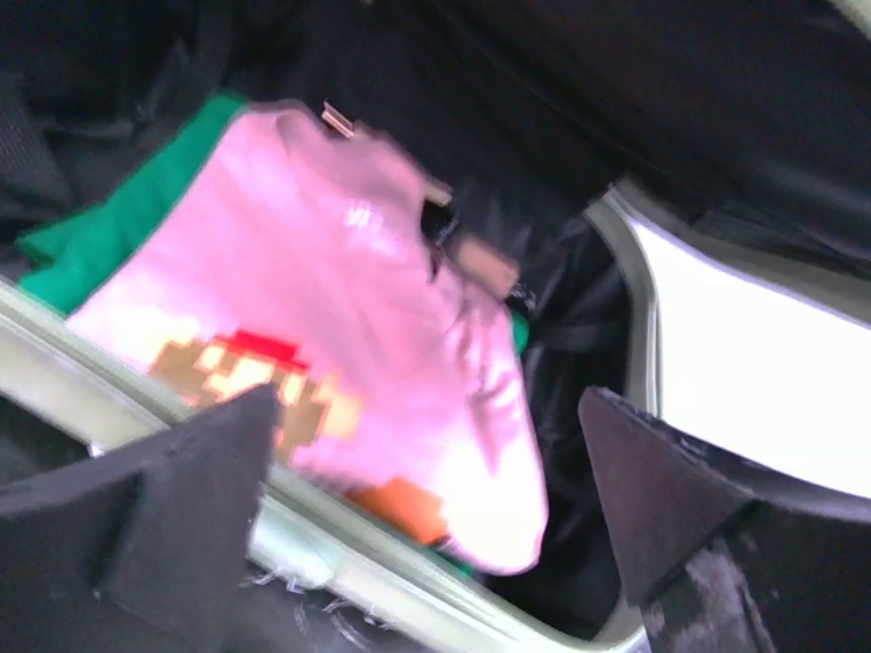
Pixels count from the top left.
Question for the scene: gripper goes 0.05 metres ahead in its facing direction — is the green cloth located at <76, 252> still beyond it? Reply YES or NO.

YES.

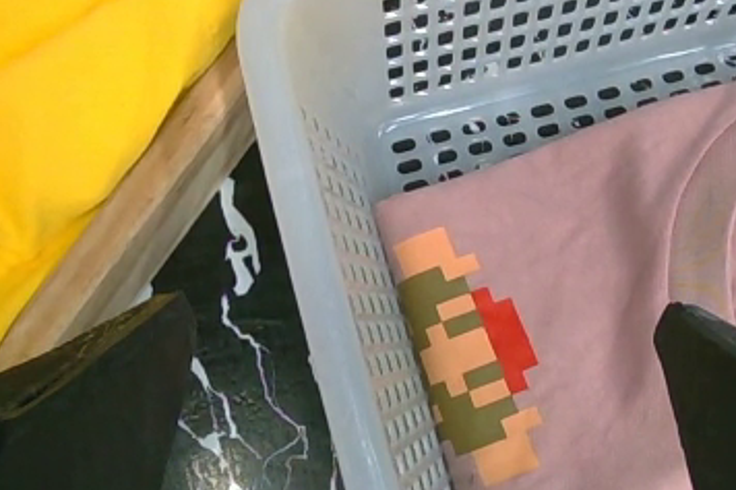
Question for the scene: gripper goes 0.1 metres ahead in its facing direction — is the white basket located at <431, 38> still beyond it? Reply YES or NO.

YES.

